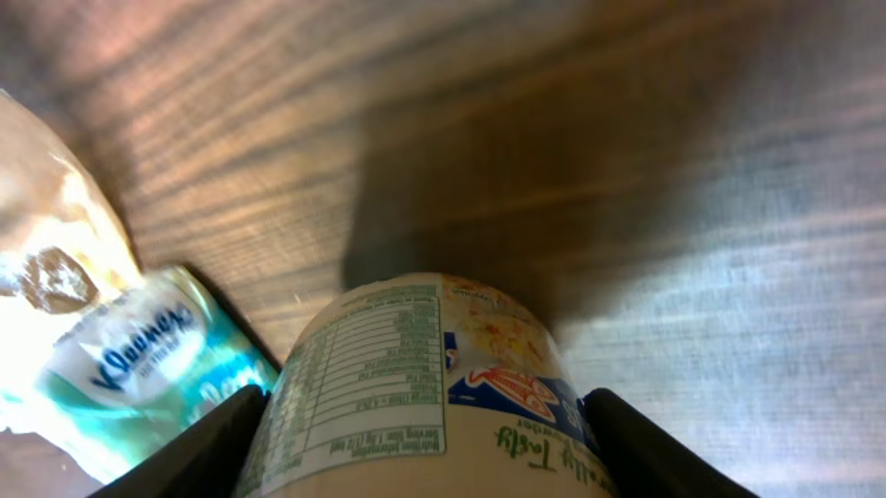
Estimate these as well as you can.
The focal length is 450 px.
how far ahead along the gripper direction is the teal packet at (155,357)
3.0 cm
Where does the teal packet at (155,357) sit, left or right, with respect to the gripper?
left
